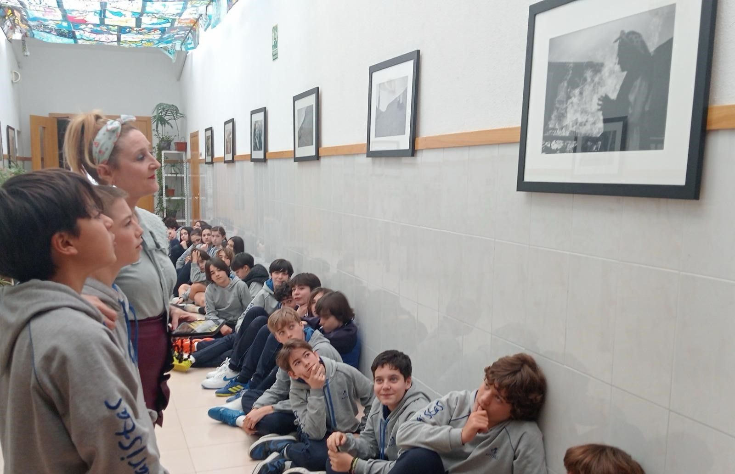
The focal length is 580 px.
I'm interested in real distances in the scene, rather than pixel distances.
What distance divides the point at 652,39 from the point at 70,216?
1726 millimetres

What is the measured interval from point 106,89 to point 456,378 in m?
13.0

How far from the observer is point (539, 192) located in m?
2.32

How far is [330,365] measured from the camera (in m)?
3.26

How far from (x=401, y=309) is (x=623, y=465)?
1.84m

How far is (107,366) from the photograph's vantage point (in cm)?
110

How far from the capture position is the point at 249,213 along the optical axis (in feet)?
24.8

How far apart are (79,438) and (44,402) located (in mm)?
95

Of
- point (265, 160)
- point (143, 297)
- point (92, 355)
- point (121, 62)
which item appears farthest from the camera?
point (121, 62)

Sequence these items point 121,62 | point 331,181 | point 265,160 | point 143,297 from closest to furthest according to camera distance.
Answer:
point 143,297 → point 331,181 → point 265,160 → point 121,62

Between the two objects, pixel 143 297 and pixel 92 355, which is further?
pixel 143 297

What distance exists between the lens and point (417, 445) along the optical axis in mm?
2488

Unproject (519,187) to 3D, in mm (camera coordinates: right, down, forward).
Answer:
(629, -205, 2395)

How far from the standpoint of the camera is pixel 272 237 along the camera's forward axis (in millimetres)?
6496

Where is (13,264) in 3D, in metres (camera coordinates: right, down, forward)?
(-0.68, 0.05, 1.12)

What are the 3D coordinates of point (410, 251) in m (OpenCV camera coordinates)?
(0.25, 0.09, 3.42)

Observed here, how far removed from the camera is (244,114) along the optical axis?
7828 millimetres

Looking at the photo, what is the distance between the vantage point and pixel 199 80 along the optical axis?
11.4m

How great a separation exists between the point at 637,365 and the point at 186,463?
101 inches

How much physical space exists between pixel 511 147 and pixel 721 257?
3.39 feet

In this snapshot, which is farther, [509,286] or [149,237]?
[509,286]

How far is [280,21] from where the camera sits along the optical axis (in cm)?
605

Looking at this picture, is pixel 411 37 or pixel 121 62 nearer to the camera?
pixel 411 37
